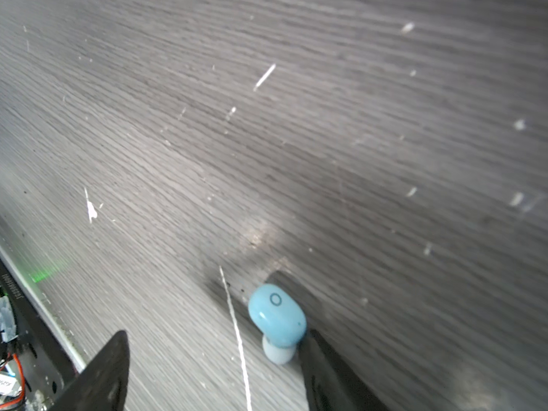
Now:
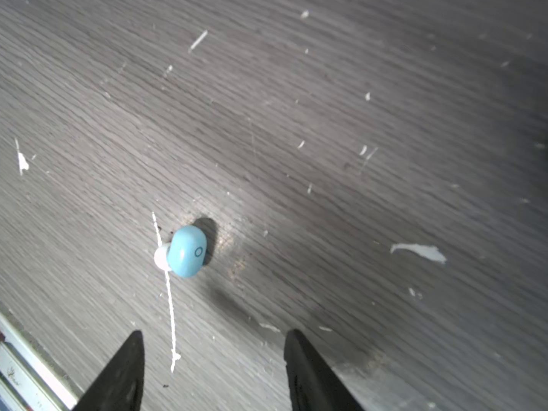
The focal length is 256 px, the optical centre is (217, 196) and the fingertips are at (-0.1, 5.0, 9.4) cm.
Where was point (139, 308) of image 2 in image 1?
[209, 369]
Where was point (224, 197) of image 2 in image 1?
[305, 254]
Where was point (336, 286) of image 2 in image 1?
[479, 383]
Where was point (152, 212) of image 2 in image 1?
[219, 266]
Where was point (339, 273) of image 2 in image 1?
[484, 367]
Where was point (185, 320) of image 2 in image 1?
[262, 392]
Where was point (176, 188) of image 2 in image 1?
[245, 241]
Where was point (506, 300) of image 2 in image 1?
out of view
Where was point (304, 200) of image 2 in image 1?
[419, 263]
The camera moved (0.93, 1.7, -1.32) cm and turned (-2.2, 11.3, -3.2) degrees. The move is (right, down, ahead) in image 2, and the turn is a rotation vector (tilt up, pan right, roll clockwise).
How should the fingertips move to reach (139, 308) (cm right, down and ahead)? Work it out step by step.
In image 1: (209, 369)
Lens distortion: small
Without the rotation = (209, 369) rotated by (2.2, -11.3, 3.2) degrees = (149, 358)
Shift in y = 358 - 308 = 50 px
Pixels from centre = 358 - 196 = 162 px
Depth = (focal length * move down - pixels from centre * move ahead) / shift = (256 * 1.7 - 162 * (-1.32)) / 50 = (435.2 - (-213.84)) / 50 = 649.04 / 50 = 13.0 cm
Right of the camera ~ -3.9 cm
Down from the camera ~ 5.3 cm
Offset = (right, down, depth) - fingertips = (-3.9, 5.3, 13.0) - (-0.1, 5.0, 9.4) = (-3.8, 0.3, 3.6) cm
Between the fingers? no
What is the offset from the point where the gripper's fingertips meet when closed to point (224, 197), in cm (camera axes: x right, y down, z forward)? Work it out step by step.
In image 1: (305, 254)
Lens distortion: small
Without the rotation = (305, 254) rotated by (2.2, -11.3, 3.2) degrees = (248, 245)
Shift in y = 245 - 197 = 48 px
Pixels from centre = 245 - 196 = 49 px
Depth = (focal length * move down - pixels from centre * move ahead) / shift = (256 * 1.7 - 49 * (-1.32)) / 48 = (435.2 - (-64.68)) / 48 = 499.88 / 48 = 10.4 cm
Right of the camera = (x - centre x) * depth / focal length = (224 - 217) * 10.4 / 256 = 0.3 cm
Down from the camera = (y - centre y) * depth / focal length = (197 - 196) * 10.4 / 256 = 0.0 cm
Offset = (right, down, depth) - fingertips = (0.3, 0.0, 10.4) - (-0.1, 5.0, 9.4) = (0.4, -5.0, 1.0) cm
Between the fingers? no
